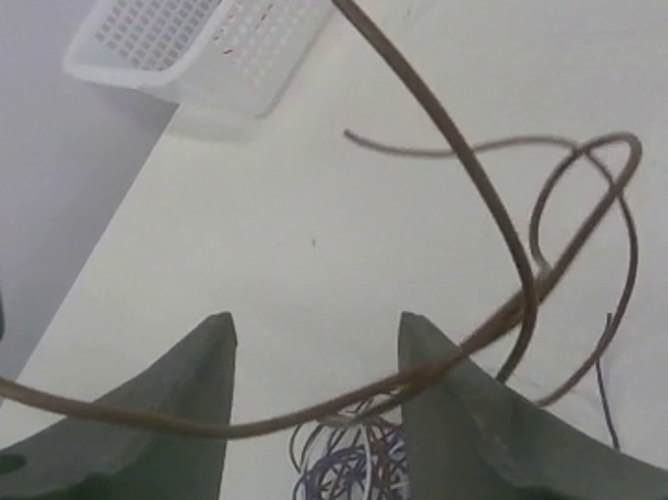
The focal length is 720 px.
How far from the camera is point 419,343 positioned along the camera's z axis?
0.415 ft

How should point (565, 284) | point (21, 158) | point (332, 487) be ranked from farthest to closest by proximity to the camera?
point (21, 158), point (332, 487), point (565, 284)

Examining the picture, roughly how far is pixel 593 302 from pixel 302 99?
328 mm

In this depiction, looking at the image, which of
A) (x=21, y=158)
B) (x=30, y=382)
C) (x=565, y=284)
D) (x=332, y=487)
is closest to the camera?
(x=565, y=284)

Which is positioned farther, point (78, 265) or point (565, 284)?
point (78, 265)

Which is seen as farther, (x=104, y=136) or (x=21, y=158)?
(x=104, y=136)

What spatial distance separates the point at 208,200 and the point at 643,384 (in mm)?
396

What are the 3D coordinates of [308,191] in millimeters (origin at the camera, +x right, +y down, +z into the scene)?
(-19, -43, 534)

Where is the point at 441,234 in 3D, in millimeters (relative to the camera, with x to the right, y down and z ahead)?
(64, -9, 433)

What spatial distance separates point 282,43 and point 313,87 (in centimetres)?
4.5

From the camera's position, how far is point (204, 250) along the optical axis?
1.911 ft

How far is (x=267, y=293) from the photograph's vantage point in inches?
19.93

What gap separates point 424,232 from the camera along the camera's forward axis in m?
0.44

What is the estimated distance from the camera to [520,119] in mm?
440

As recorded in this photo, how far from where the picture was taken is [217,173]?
628 mm

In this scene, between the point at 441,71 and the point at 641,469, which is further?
the point at 441,71

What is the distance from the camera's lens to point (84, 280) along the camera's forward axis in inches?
27.01

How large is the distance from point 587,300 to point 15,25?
0.59m

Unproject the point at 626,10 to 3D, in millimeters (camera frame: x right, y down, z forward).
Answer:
(173, -142, 431)

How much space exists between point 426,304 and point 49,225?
47.3 centimetres

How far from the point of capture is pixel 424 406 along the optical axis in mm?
106

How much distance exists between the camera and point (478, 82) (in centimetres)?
47.8
